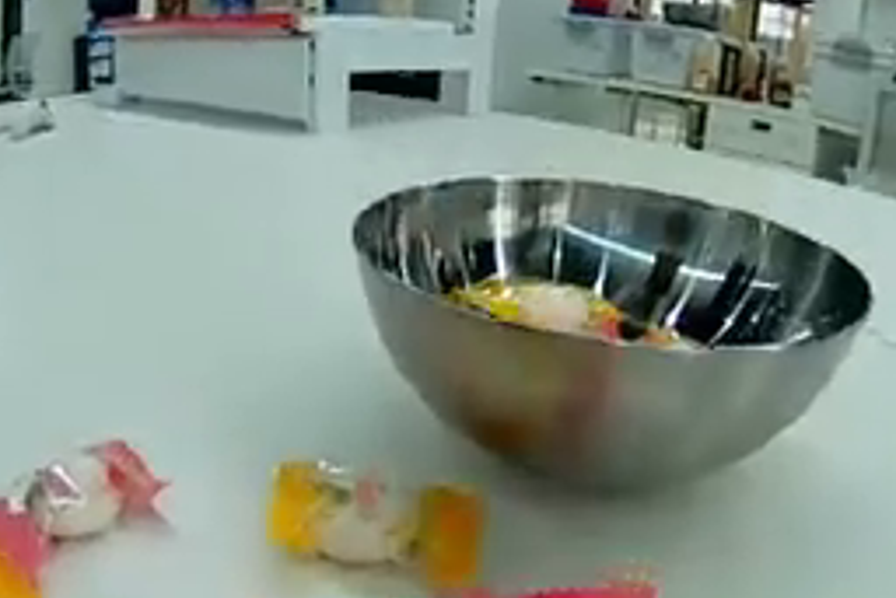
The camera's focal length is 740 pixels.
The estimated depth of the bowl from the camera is 20.9 centimeters.
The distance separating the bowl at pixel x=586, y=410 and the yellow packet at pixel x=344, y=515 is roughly 8.4 centimeters.
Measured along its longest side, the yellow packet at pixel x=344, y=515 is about 6.9 centimeters.
